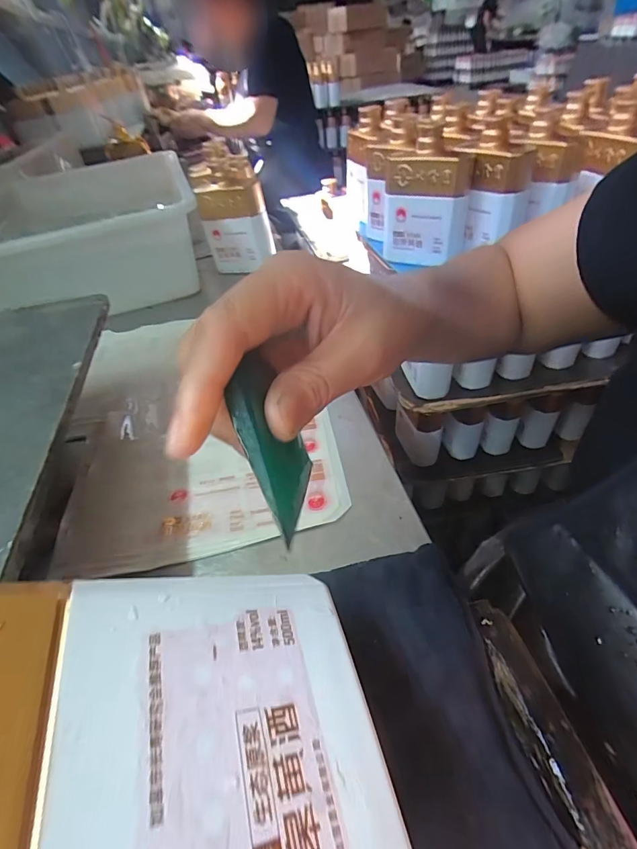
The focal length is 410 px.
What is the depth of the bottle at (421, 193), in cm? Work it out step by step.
Edge pixels: (429, 120), (425, 266)
Real size ≈ 20.8 cm
Size in pixels = √((429 − 425)² + (266 − 120)²) = 146 px
Distance from the camera = focal length × real size / size in pixels = 410 × 20.8 / 146 = 58.4 cm
